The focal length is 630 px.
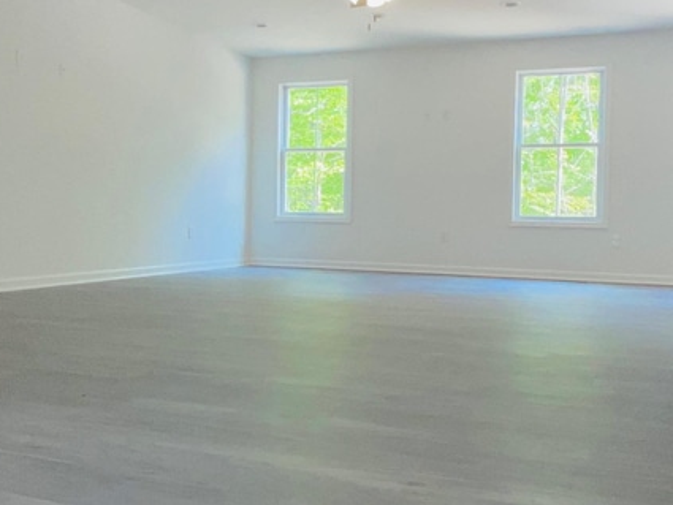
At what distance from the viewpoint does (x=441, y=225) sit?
24.7 ft

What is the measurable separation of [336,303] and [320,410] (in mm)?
2704

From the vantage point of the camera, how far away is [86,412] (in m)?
1.96

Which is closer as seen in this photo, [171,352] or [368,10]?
[171,352]

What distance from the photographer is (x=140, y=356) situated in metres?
2.76

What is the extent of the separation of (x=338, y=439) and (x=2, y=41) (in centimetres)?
480

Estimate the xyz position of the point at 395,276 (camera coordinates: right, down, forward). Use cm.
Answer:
(68, 27, 722)

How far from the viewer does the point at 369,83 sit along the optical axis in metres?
7.78

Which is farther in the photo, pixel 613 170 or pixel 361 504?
pixel 613 170

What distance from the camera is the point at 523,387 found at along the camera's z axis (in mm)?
2261

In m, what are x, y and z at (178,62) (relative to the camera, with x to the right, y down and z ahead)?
(-1.73, -2.09, 7.03)

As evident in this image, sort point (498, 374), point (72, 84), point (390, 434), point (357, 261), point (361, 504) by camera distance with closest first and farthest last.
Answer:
point (361, 504), point (390, 434), point (498, 374), point (72, 84), point (357, 261)

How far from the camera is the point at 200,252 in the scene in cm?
763

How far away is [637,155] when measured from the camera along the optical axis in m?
6.64

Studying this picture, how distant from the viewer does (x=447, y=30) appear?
6759mm

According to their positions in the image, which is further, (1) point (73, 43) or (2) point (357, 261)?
(2) point (357, 261)

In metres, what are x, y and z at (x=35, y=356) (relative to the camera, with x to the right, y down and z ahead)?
(-1.24, 0.43, 2.75)

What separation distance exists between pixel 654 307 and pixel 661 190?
2.47 m

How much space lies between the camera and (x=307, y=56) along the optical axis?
8049mm

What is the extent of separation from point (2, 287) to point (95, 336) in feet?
8.10

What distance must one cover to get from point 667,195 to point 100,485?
6.63 meters

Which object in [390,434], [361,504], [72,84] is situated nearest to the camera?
[361,504]

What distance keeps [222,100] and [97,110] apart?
2.05 m
